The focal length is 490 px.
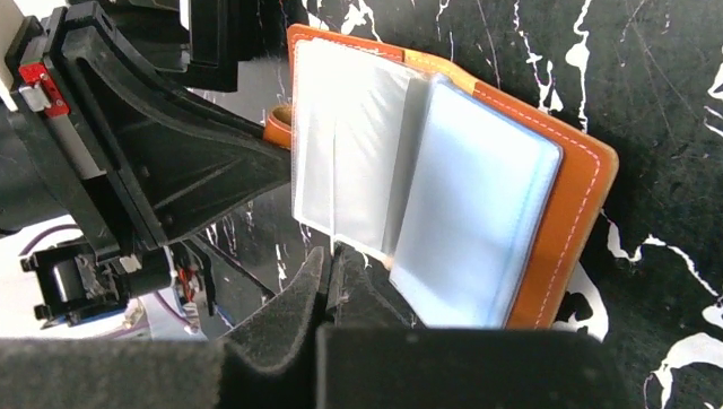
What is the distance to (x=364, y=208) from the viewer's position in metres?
0.22

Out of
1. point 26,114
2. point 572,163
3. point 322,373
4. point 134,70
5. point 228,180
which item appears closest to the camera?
point 322,373

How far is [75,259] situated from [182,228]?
0.32 m

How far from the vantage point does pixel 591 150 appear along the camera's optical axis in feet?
0.44

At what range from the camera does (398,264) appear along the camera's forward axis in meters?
0.21

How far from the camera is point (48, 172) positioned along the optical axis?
0.18 metres

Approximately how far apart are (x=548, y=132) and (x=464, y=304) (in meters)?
0.07

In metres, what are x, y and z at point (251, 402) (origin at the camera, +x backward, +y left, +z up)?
(-0.048, 0.011, -0.019)

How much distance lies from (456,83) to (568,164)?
0.170ft

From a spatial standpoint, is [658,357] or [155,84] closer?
[658,357]

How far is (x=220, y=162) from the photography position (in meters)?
0.23

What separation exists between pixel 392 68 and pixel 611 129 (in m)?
0.08

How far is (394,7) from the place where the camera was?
0.20 meters

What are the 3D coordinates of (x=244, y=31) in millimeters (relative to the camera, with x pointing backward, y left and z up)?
(-286, 69, 102)

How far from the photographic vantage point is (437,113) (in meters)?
0.17

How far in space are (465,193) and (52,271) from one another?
1.487ft

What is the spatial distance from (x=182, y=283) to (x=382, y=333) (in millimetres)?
565

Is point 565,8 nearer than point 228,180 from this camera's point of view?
Yes

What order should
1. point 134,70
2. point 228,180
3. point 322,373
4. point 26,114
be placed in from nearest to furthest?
1. point 322,373
2. point 26,114
3. point 134,70
4. point 228,180

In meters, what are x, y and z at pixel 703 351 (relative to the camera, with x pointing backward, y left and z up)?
(-0.137, -0.096, -0.041)

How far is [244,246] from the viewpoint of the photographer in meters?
0.40

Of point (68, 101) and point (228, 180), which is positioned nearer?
point (68, 101)

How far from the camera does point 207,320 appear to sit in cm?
53.1
